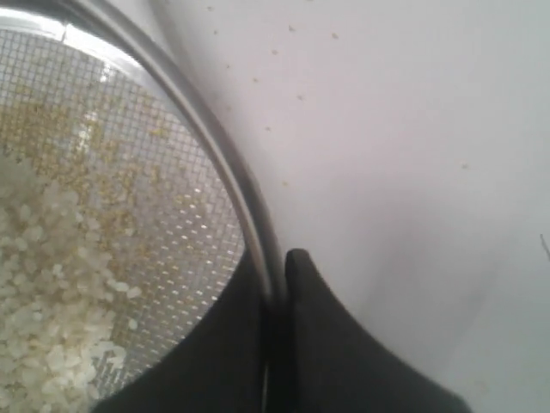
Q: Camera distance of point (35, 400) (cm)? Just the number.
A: 14
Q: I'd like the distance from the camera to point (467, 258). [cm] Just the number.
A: 18
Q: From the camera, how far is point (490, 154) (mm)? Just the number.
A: 174
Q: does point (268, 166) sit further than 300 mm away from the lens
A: nope
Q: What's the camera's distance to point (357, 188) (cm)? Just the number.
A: 18
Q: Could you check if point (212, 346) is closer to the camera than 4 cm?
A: nope
